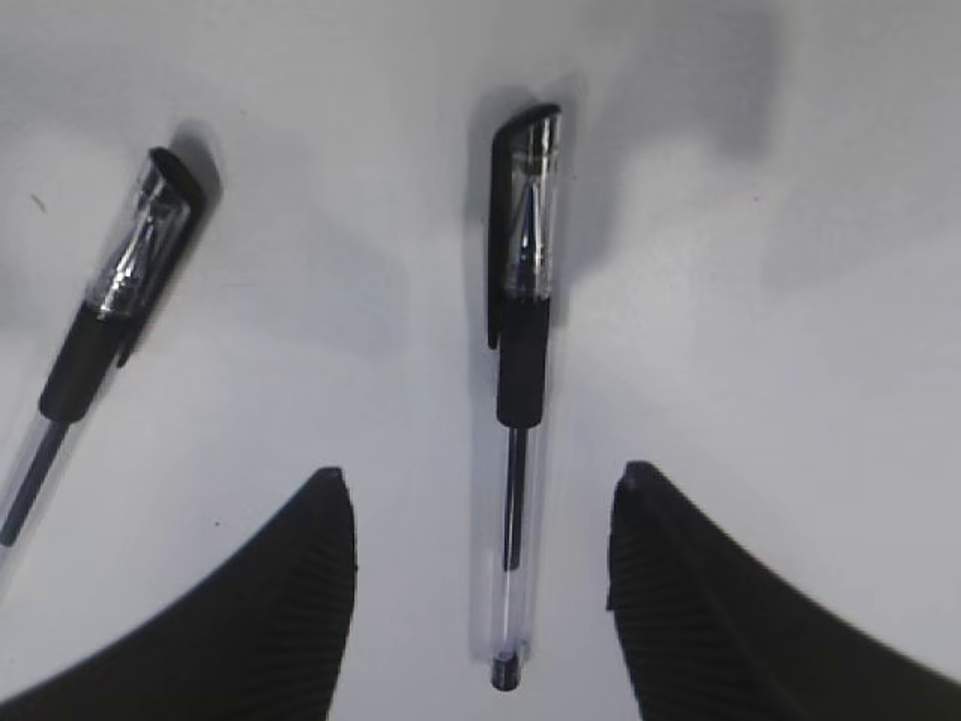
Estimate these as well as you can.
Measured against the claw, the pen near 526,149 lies right.
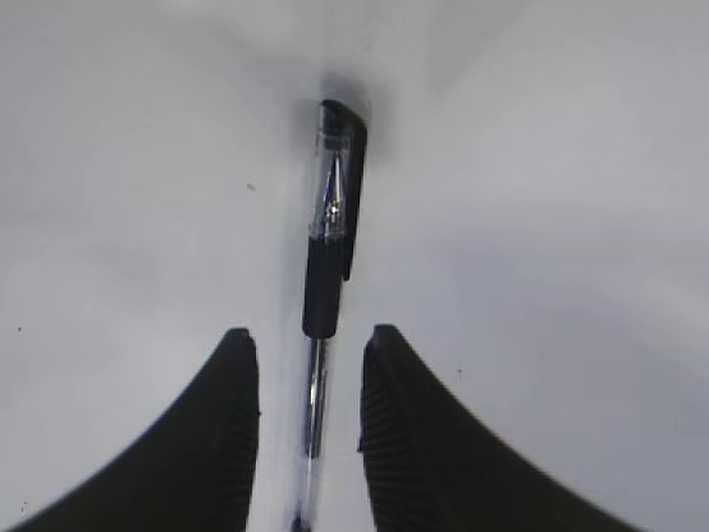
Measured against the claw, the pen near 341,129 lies right.
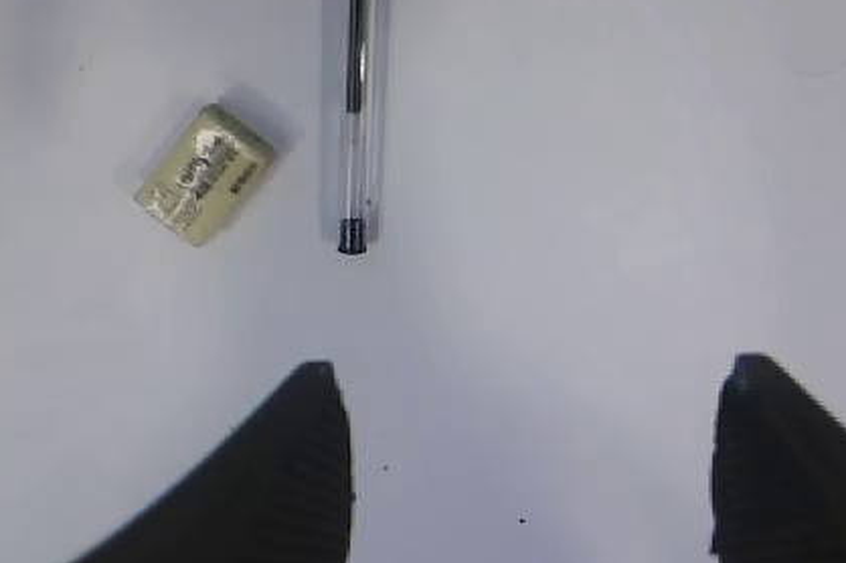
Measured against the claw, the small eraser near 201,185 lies left.
